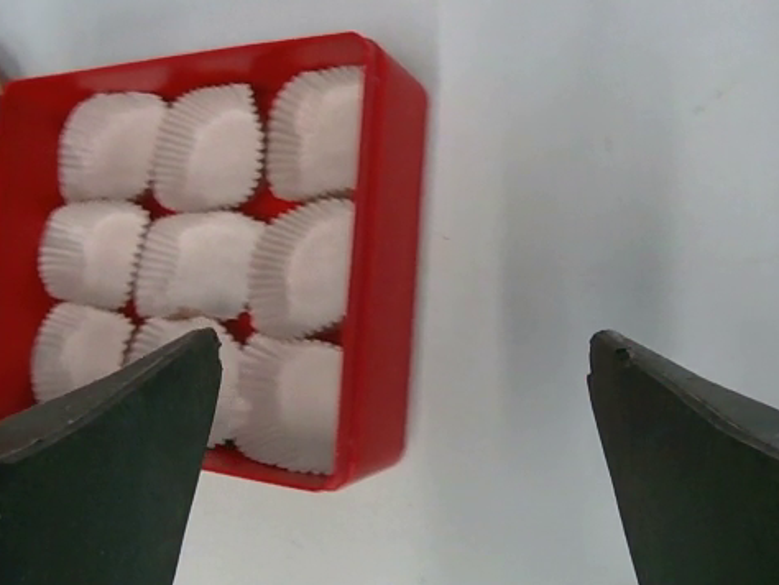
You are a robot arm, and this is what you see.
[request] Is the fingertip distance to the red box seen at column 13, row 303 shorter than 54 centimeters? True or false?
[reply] True.
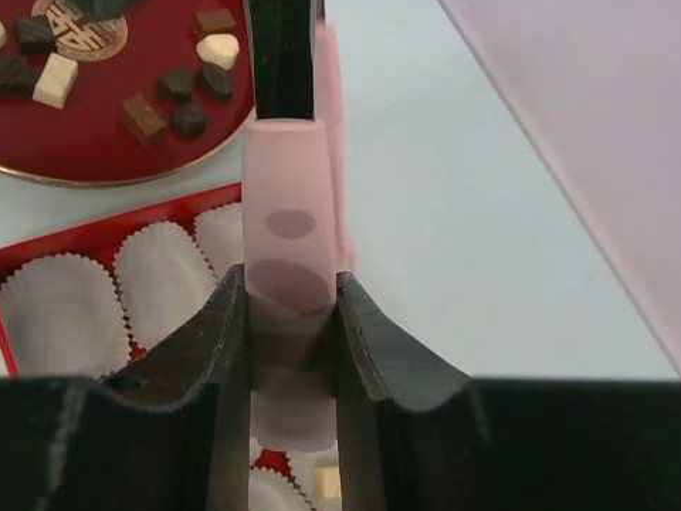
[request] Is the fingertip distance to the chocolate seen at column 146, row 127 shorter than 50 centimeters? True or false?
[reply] True.
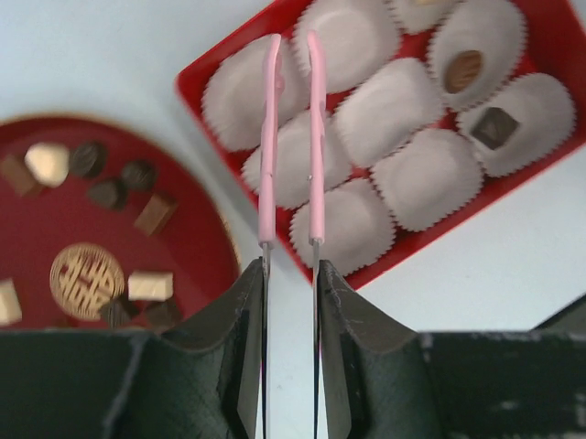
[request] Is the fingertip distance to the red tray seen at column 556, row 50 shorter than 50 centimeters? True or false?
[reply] True.
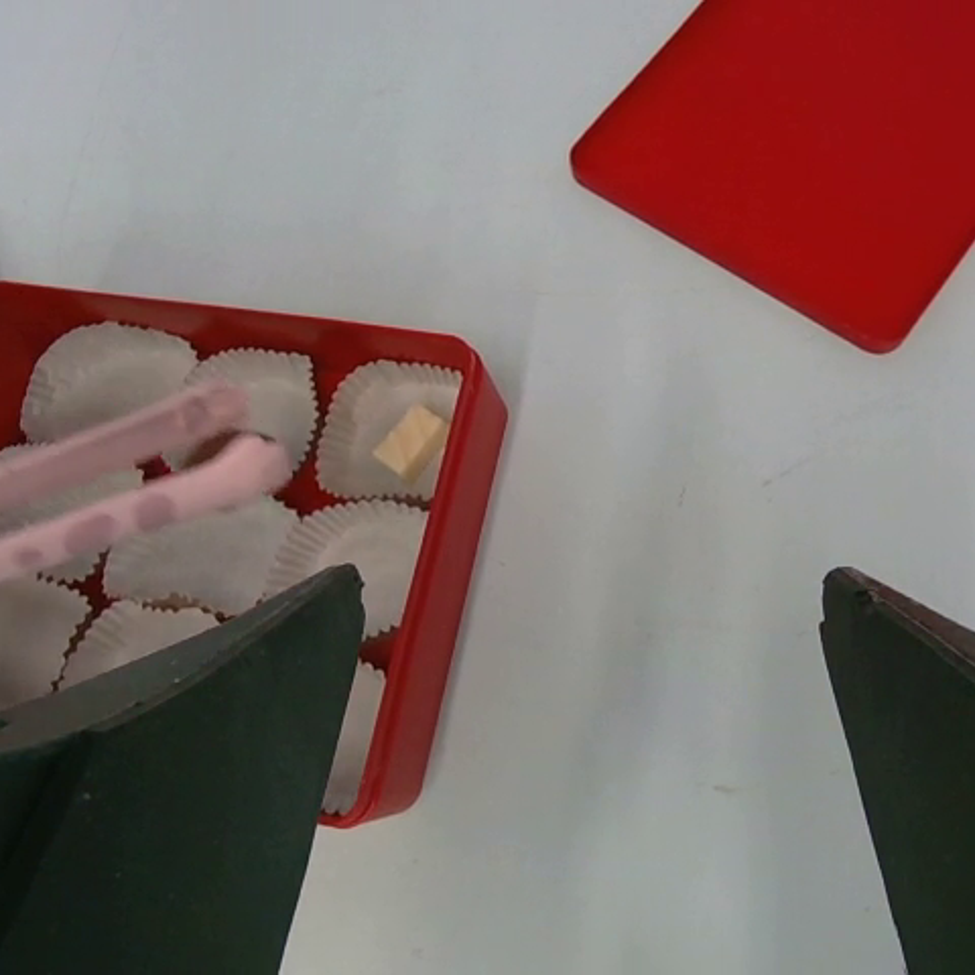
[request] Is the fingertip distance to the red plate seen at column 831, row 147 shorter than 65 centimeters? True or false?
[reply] True.
